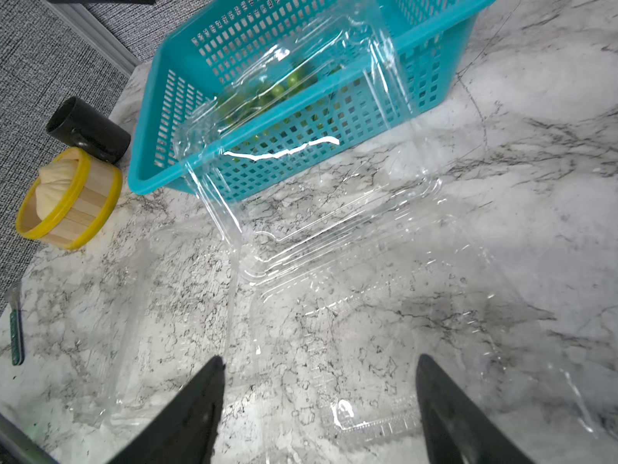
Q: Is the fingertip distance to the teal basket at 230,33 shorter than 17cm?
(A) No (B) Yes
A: (A) No
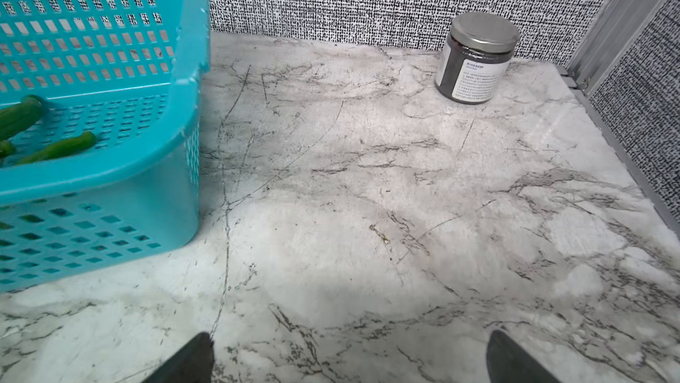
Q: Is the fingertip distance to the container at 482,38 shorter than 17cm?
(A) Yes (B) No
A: (B) No
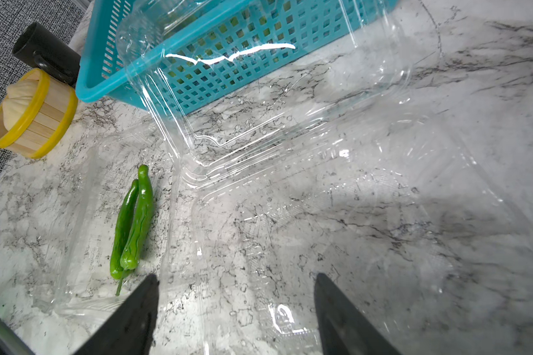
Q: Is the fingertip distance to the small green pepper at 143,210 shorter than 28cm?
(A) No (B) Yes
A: (B) Yes
